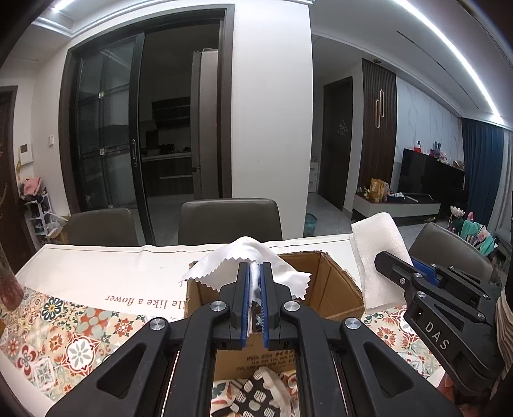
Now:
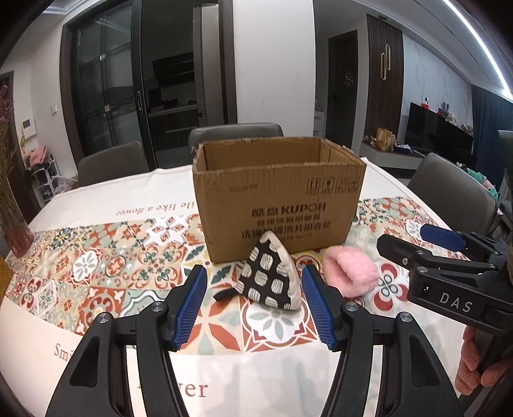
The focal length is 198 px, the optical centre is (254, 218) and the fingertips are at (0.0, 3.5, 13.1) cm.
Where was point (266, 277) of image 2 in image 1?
[259, 405]
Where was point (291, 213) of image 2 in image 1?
[285, 354]
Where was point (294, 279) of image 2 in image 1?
[285, 411]
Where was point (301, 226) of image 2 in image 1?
[294, 359]
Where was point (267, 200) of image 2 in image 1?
[262, 351]
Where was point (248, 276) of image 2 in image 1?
[242, 401]
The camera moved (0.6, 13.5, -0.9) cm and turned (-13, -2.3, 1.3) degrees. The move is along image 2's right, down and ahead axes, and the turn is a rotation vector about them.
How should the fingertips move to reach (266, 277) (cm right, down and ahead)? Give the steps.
Same point in image 1: (259, 405)
Lens distortion: too large to triangulate
Depth: about 23.9 cm
Right of the camera: about 1.5 cm
Down from the camera: about 7.4 cm
From the fingertips = (right, down, depth) - fingertips = (1.5, 7.4, 23.9) - (0.0, 3.5, 13.1) = (1.5, 3.9, 10.8) cm
Between the fingers? no
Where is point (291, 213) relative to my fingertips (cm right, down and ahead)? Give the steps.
Same point in image 1: (285, 354)
Lens distortion: too large to triangulate
Depth: about 25.9 cm
Right of the camera = (x - centre x) * depth / focal length = (291 - 254) * 25.9 / 198 = 4.8 cm
Down from the camera = (y - centre y) * depth / focal length = (213 - 218) * 25.9 / 198 = -0.7 cm
From the fingertips = (right, down, depth) - fingertips = (4.8, -0.7, 25.9) - (0.0, 3.5, 13.1) = (4.8, -4.2, 12.8) cm
Between the fingers? no
